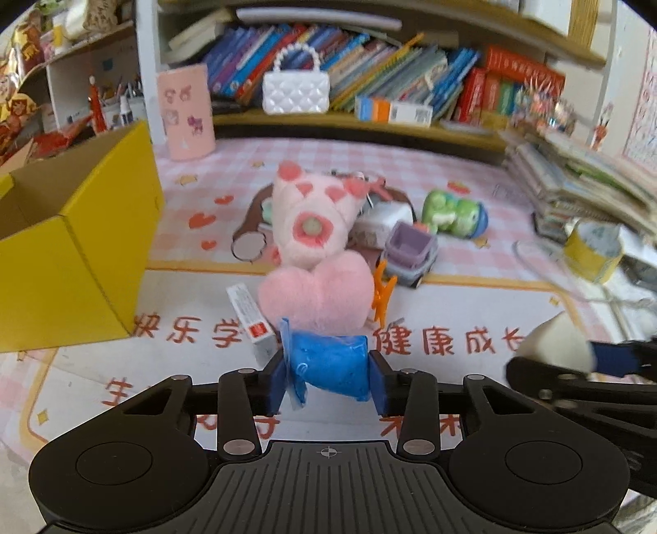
[INFO] measured depth of the blue packet @ (331, 364) (meters): 0.131
[INFO] depth reading for the small white-and-red box @ (251, 318) (meters): 0.192
[INFO] dist the open yellow box @ (70, 255) to the small white-and-red box @ (251, 318) (meters): 0.130
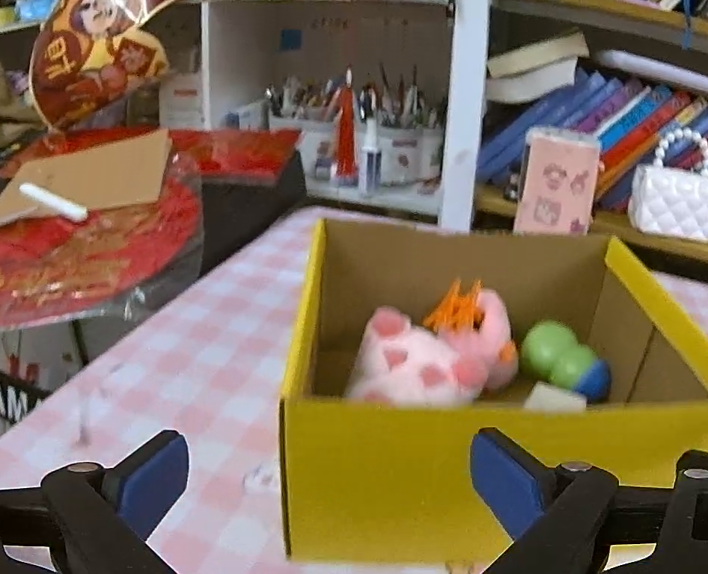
[INFO] measured depth of pixel (263, 556) (meters): 0.276
[INFO] depth reading for pixel (16, 47) (meters): 0.976
[INFO] dist pixel (249, 344) to the box @ (403, 460) (meters): 0.254
